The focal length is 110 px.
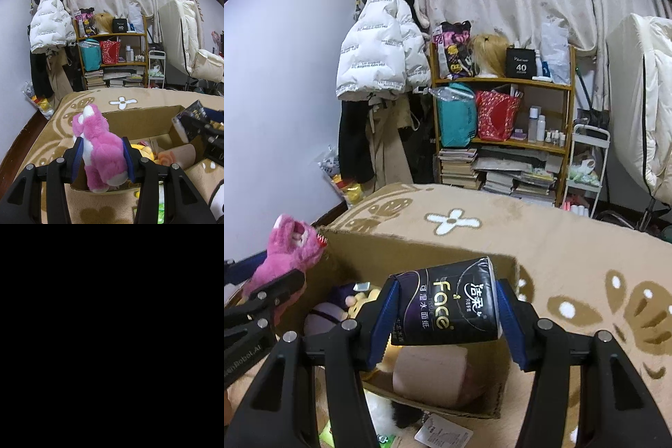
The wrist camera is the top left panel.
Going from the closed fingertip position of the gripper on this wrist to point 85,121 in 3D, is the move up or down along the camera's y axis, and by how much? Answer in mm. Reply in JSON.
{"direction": "up", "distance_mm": 25}

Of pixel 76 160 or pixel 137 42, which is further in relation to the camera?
pixel 137 42

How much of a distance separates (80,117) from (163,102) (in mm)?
402

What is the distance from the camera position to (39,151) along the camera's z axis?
0.266 metres

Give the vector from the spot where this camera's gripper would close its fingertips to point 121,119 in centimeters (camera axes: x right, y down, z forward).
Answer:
(3.2, -2.0, 9.5)

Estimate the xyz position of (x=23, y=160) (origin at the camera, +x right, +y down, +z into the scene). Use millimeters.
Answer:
(-823, 462, 658)

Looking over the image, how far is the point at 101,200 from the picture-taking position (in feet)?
0.540

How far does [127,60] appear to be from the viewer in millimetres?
1070

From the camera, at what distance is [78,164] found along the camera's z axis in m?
0.082

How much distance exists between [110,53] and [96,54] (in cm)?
14.6

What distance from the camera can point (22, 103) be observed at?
0.799 m

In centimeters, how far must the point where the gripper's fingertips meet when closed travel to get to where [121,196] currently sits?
15.3

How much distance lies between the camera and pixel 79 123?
12.3cm

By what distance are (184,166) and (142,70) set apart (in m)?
1.143

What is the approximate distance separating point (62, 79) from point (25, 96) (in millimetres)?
454

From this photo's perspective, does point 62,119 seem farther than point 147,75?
No

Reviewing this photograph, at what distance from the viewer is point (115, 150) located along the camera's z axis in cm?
9.3

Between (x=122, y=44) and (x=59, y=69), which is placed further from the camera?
(x=122, y=44)

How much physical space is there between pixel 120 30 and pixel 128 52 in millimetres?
264

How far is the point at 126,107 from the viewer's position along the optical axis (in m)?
0.404

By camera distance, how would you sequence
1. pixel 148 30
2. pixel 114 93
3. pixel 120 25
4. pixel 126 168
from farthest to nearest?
pixel 148 30 > pixel 120 25 > pixel 114 93 > pixel 126 168

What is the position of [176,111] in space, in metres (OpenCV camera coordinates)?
(0.161, -0.003, 0.230)

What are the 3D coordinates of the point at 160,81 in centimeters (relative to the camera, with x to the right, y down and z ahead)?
(56.5, -35.1, 109.3)

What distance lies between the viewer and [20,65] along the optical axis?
682mm

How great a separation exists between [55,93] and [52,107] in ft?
0.531

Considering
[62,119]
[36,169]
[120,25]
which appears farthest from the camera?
[120,25]

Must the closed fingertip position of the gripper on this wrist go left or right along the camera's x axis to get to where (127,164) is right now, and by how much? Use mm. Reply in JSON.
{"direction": "right", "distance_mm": 27}
